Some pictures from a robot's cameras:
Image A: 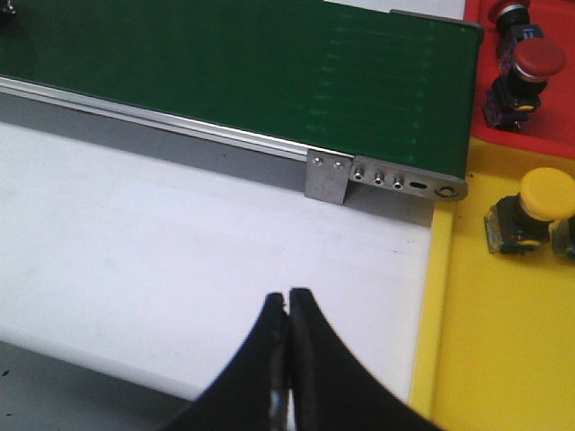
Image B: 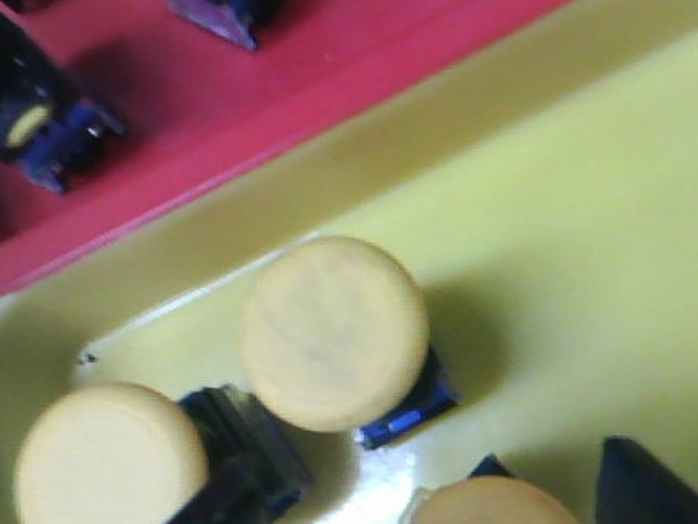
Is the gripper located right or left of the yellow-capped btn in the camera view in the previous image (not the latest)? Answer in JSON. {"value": "left"}
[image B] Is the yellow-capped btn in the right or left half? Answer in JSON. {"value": "left"}
